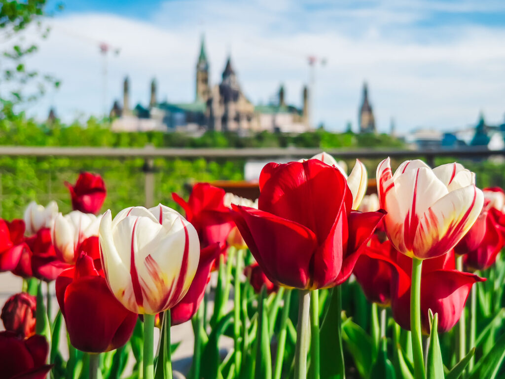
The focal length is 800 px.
The span of the tulip petal at (307, 195) from edge to edge is 0.050 m.
The distance of the white and red striped tulip at (149, 256) from the tulip petal at (307, 195) is about 0.094 m.
The width of the dark red tulip at (304, 226) is 0.076 m.
The z-distance from the camera to the tulip petal at (307, 195) is 0.447 m.
